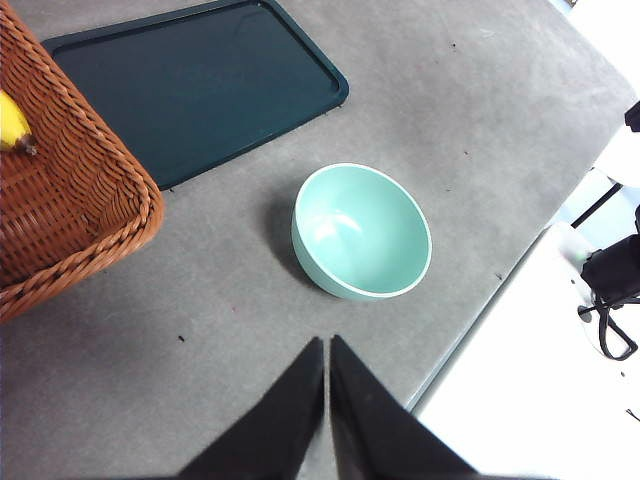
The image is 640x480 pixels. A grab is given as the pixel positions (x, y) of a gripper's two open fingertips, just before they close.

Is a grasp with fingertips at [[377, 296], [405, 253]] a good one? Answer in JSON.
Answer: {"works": false, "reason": "too_narrow"}

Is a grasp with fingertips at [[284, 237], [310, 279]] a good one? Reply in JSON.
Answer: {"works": false, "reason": "too_narrow"}

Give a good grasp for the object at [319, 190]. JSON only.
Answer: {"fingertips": [[369, 251], [415, 296]]}

